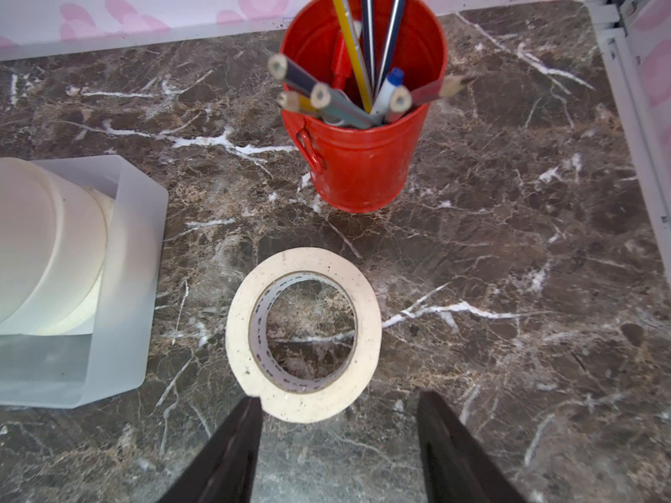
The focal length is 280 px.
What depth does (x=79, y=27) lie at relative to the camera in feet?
1.084

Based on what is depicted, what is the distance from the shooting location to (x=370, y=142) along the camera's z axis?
15.5cm

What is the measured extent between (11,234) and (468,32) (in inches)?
15.96

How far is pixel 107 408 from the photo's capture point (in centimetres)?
23.4

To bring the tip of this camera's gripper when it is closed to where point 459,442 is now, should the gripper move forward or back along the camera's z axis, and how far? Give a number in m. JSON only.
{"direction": "back", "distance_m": 0.024}

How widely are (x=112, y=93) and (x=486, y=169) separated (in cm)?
39.4

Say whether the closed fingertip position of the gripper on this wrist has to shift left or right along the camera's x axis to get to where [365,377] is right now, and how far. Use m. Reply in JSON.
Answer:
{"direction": "right", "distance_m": 0.021}

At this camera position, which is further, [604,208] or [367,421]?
[604,208]

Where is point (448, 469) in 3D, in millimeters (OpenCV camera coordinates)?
(29, 51, 71)

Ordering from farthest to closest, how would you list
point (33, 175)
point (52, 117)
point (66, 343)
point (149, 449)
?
point (52, 117) → point (66, 343) → point (149, 449) → point (33, 175)

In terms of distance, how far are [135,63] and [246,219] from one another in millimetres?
222

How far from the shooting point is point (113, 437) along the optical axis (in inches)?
9.02

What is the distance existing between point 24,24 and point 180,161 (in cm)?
26.8

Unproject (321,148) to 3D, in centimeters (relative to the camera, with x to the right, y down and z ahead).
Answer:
(-0.9, -5.9, 17.4)

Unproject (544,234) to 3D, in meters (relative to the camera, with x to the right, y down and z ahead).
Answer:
(0.180, -0.014, 0.244)

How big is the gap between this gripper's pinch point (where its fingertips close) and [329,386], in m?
0.106

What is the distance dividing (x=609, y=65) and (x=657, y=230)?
6.25 inches

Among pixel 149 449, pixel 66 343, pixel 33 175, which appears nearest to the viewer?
pixel 33 175

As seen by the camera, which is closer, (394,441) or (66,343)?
(394,441)

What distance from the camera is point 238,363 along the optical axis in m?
0.201

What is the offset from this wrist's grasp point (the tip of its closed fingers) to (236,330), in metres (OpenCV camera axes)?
(-0.073, 0.003, 0.111)

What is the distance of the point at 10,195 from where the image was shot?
0.537 ft

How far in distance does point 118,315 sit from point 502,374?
0.979ft

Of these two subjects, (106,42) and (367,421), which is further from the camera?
(106,42)

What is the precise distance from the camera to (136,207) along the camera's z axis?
229 mm

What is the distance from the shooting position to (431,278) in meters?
0.241

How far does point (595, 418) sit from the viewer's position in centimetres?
21.4
